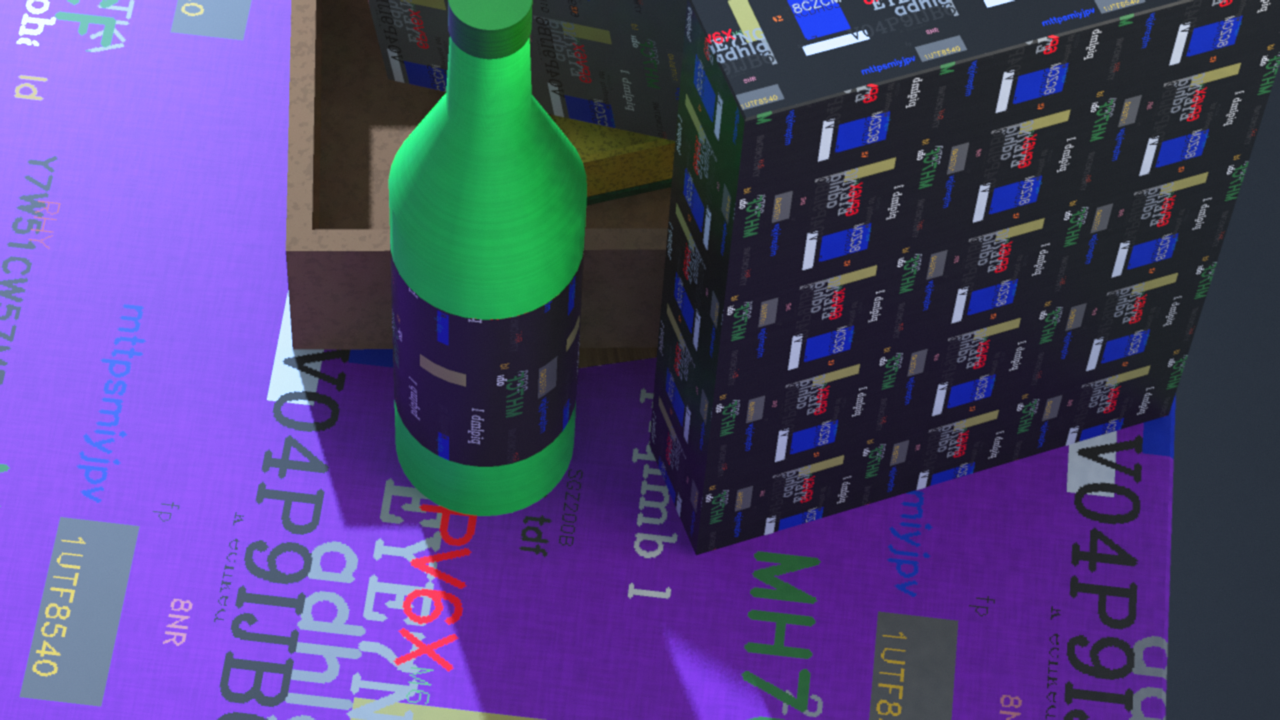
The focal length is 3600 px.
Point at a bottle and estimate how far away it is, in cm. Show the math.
Position in the image: (486, 277)
Edges: (390, 257), (583, 257)
Span in the image = 583 − 390 = 193 px
Physical span ≈ 7.4 cm
Distance from the camera = focal length × physical span ÷ span in the image = 3600 × 7.4 ÷ 193 = 138.0 cm
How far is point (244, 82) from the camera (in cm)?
163.1
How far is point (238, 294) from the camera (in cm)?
156.9
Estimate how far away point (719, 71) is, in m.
1.265
